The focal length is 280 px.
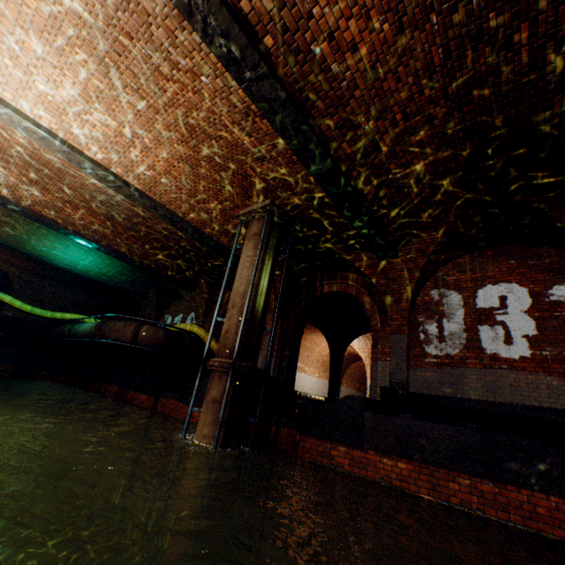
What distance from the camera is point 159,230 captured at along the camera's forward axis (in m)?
10.2

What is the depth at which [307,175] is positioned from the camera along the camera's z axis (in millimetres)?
6191

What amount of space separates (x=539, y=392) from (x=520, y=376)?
16.6 inches

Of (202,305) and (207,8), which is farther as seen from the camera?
(202,305)

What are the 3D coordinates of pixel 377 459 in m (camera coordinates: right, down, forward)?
(1.86, 3.46, 5.53)

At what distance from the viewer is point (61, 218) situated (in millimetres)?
10055

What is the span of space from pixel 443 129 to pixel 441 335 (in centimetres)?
522

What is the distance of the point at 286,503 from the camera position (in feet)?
21.1

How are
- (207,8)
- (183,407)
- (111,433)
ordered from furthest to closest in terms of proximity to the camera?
(111,433)
(183,407)
(207,8)

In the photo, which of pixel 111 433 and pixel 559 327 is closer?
pixel 559 327

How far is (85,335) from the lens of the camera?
13.0 m

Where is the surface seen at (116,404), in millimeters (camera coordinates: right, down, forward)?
(-7354, 5403, 12484)

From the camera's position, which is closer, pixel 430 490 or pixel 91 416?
pixel 430 490

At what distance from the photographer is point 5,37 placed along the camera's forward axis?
479 centimetres

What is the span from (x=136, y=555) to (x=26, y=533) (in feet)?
13.0

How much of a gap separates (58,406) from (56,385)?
3.81 ft

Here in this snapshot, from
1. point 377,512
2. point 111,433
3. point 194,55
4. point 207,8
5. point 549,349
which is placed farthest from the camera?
point 111,433

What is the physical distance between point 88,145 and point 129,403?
9.61m

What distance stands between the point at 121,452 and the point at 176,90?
12230mm

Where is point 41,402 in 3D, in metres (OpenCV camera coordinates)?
(-12.83, 6.38, 15.07)

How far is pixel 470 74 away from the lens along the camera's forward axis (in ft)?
13.9

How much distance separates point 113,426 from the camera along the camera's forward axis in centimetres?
1188

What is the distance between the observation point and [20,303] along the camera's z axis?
1412cm
